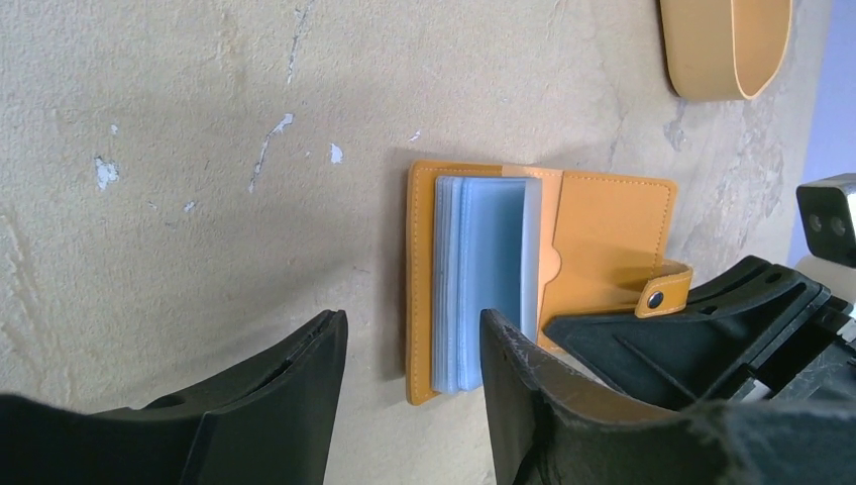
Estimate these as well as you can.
Question: Is the gripper going to be short of the orange-tan fold-over card holder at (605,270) even after moving 3.2 cm in the direction it points?
1) Yes
2) No
Answer: 1)

Question: Is the target, the orange-tan fold-over card holder, left or right of where the fingers are?
1) left
2) right
Answer: 2)

